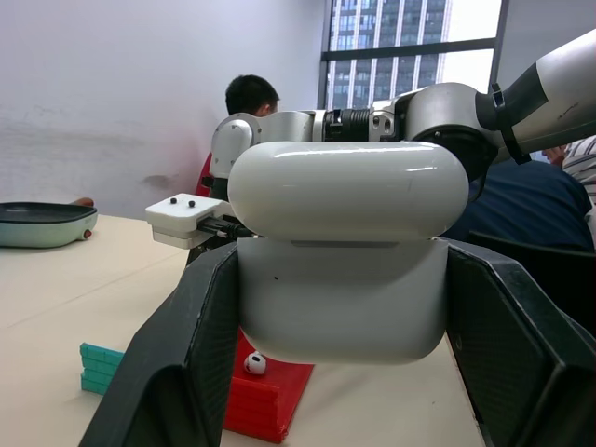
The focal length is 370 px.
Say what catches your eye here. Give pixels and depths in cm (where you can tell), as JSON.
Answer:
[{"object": "case", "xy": [345, 252], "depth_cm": 8.5}, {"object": "person", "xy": [250, 98]}]

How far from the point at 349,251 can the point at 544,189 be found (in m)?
1.151

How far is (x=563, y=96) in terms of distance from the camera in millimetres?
267

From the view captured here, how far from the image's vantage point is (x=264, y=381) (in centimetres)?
27.3

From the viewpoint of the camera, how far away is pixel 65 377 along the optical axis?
0.281 metres

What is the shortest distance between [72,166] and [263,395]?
0.974 m

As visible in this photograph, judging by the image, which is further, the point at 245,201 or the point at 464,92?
the point at 464,92

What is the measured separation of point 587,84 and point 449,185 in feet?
0.896

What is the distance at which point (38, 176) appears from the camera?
0.882 m

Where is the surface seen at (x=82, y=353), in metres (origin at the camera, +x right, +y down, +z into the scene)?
(-0.145, 0.086, 0.254)

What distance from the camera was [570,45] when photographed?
275 mm

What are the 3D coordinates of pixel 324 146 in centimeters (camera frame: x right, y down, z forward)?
(0.7, -1.8, 8.2)

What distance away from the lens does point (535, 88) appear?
27.8cm

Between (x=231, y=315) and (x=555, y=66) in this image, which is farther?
(x=555, y=66)

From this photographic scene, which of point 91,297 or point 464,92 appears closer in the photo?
point 464,92

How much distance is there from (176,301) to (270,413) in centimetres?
17.5

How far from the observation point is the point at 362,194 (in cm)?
7.6

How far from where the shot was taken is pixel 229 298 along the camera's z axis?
8.3 centimetres
